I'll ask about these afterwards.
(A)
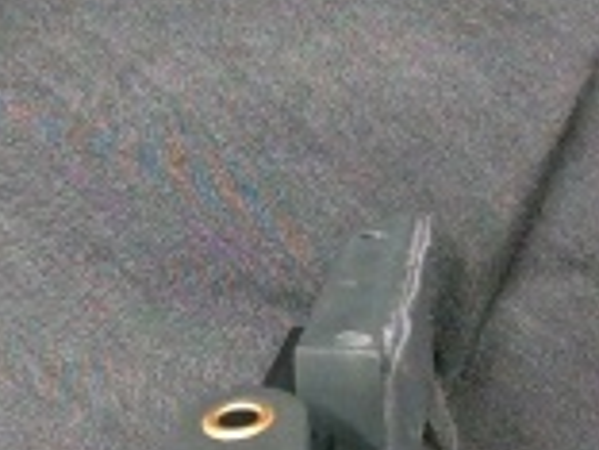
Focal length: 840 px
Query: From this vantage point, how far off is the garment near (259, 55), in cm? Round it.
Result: 13
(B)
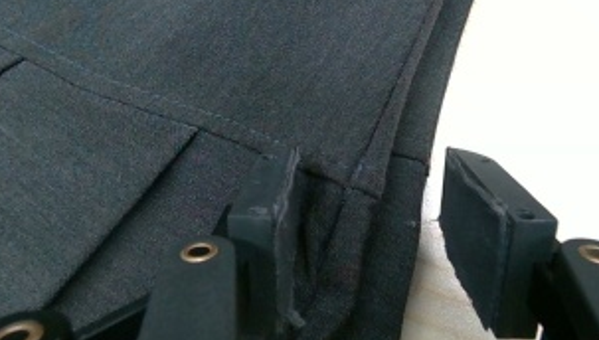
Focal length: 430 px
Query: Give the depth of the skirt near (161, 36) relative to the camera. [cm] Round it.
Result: 18
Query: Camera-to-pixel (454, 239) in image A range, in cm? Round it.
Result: 11
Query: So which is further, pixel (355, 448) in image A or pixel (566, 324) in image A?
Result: pixel (566, 324) in image A
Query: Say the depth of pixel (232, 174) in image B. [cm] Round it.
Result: 14
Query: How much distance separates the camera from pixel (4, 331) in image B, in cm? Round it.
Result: 6
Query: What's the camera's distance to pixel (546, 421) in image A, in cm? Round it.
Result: 10
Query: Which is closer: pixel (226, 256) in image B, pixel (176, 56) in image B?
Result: pixel (226, 256) in image B
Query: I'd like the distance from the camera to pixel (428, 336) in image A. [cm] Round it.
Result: 9
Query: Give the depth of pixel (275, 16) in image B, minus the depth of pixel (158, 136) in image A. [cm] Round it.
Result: 5
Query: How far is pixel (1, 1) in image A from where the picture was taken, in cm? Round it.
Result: 16
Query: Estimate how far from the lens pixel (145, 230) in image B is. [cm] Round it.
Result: 13
